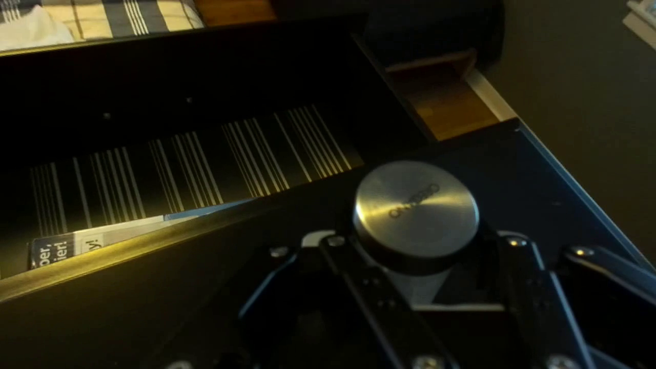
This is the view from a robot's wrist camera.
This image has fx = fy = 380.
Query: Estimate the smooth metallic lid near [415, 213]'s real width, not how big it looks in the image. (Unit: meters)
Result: 0.044 m
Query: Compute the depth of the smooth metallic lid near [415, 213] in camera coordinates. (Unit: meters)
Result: 0.132 m
